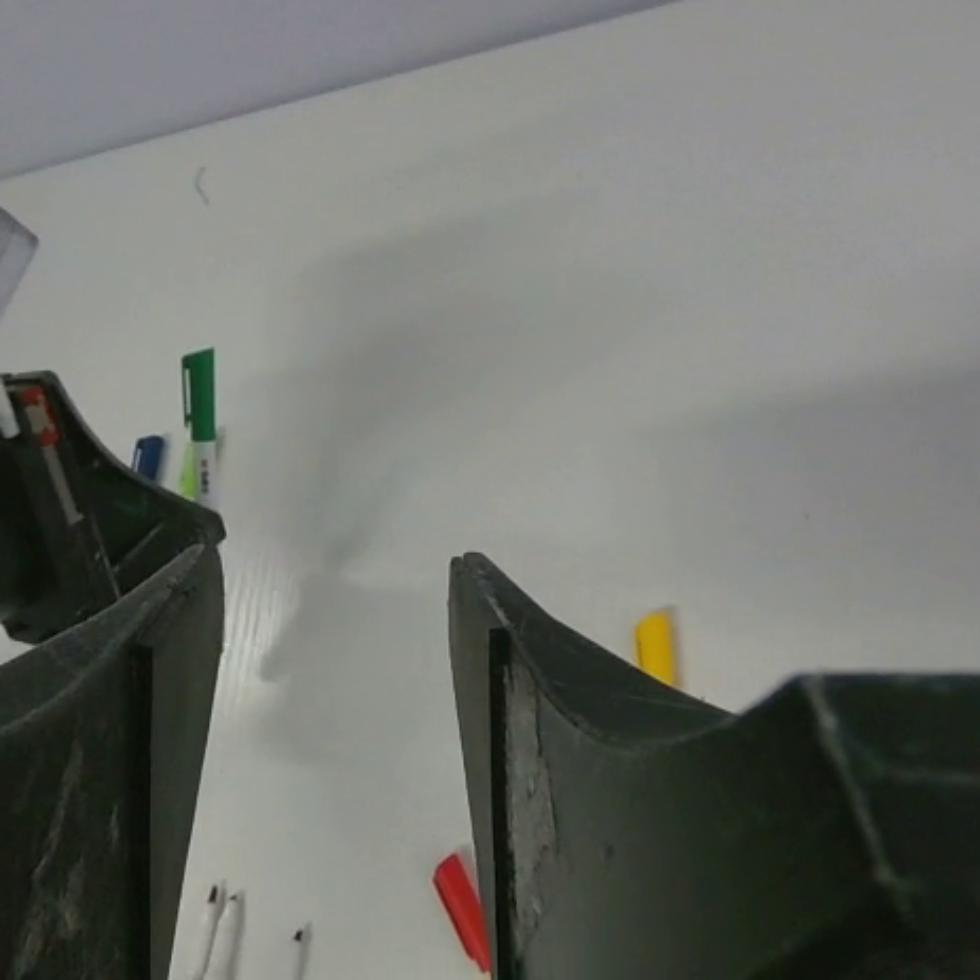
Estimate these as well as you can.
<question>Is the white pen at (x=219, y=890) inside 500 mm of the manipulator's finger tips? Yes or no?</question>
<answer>Yes.</answer>
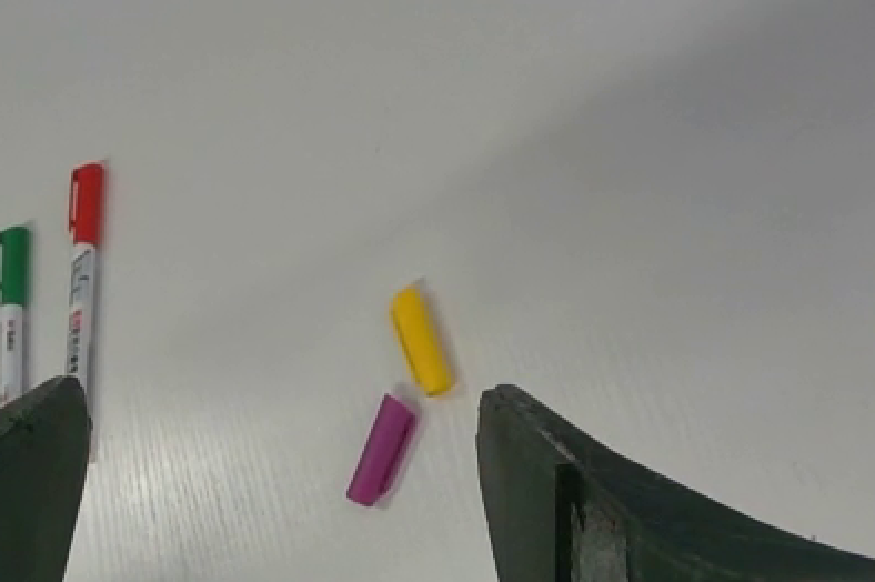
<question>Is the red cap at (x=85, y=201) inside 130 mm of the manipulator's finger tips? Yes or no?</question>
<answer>No.</answer>
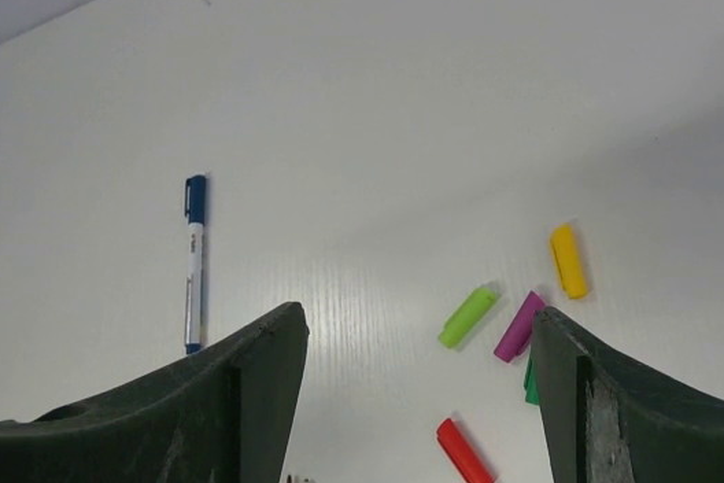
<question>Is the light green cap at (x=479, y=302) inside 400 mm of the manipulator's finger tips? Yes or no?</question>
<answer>Yes.</answer>
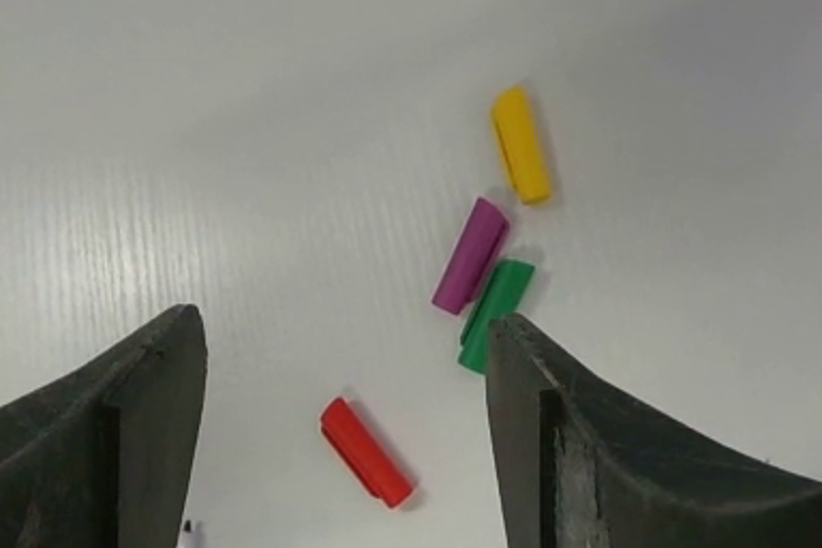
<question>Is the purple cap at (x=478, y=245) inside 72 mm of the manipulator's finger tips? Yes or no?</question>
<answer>No.</answer>
